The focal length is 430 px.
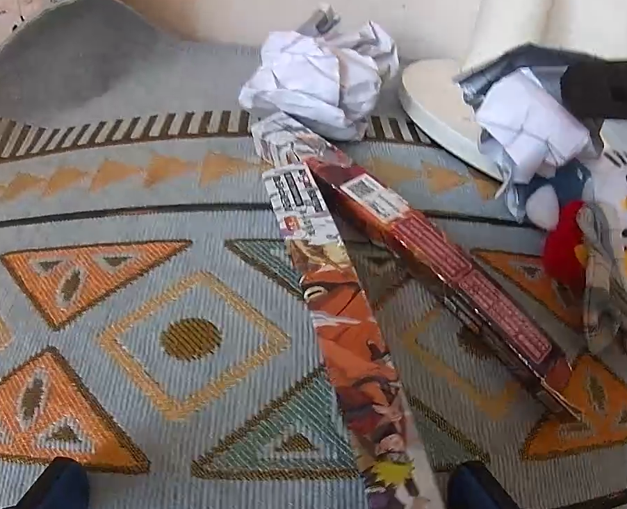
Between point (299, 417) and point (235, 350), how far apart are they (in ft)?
0.091

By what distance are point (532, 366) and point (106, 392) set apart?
0.122m

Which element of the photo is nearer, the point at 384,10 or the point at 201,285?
the point at 201,285

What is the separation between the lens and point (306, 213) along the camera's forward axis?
136mm

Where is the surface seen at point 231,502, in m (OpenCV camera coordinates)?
(-0.019, 0.060, 0.090)

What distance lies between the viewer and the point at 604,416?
0.115 m

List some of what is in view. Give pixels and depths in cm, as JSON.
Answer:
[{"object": "patterned woven mat", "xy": [158, 336], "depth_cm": 12.1}]

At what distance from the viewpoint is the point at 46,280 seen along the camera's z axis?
132mm

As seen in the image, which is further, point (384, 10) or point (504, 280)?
point (384, 10)

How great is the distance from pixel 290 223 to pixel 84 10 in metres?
0.176

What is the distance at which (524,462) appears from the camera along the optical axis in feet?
0.339

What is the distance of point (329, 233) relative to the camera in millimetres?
129

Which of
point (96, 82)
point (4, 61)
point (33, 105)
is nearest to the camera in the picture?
point (4, 61)

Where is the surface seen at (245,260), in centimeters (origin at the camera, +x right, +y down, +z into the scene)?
(-2.3, 0.2, 14.5)

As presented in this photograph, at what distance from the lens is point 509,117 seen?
130 mm

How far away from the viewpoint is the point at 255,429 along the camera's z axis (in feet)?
0.342

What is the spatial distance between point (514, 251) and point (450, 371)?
0.229 feet

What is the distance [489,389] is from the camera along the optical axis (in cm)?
11.9
